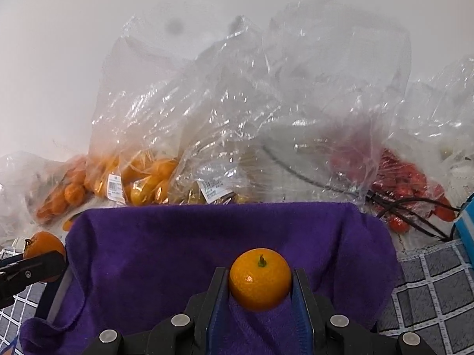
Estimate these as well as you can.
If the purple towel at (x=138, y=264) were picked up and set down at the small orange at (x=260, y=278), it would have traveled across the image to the right.
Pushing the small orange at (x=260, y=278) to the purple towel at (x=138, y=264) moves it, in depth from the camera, farther
